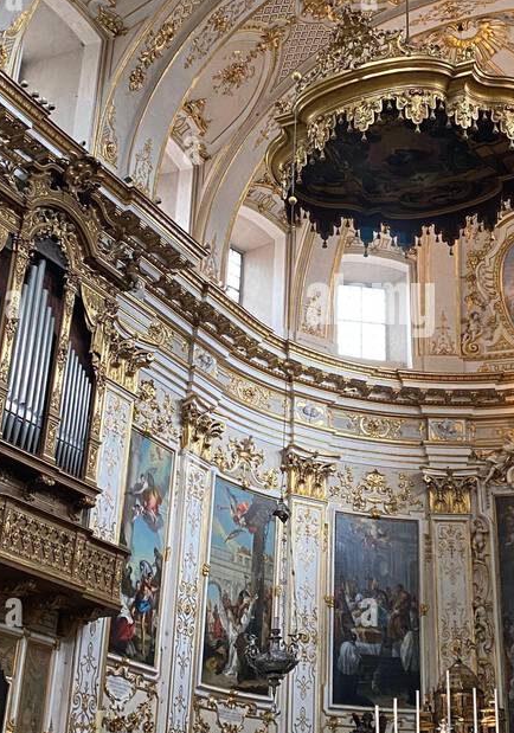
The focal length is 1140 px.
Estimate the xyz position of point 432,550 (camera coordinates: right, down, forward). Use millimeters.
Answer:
(2892, 3019, 18647)

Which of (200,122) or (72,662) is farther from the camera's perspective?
(200,122)

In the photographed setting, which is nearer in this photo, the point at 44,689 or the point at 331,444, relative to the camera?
the point at 44,689

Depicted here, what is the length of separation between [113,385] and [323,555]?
511 centimetres

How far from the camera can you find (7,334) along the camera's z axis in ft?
42.5

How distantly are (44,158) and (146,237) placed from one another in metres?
2.12

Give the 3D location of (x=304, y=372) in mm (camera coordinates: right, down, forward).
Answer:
(800, 97, 18875)

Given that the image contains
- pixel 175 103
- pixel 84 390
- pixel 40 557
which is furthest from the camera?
pixel 175 103

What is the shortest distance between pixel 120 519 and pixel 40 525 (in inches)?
98.4

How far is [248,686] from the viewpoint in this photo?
53.1ft

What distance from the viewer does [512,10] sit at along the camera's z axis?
57.9ft

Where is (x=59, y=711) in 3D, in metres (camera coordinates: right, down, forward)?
(-2.12, 3.75, 12.75)

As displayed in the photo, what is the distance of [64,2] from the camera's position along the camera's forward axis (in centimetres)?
1558

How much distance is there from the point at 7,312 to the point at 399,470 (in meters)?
8.45

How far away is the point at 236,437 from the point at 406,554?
350cm

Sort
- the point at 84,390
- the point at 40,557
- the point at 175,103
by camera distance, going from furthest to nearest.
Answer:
1. the point at 175,103
2. the point at 84,390
3. the point at 40,557

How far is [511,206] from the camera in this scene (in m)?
12.7

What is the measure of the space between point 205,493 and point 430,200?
6081mm

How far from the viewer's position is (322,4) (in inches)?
676

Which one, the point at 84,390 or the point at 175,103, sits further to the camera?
the point at 175,103

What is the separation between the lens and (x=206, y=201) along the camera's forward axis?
18.0 metres

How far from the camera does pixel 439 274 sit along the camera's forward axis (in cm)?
2045

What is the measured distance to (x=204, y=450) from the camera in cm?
1693
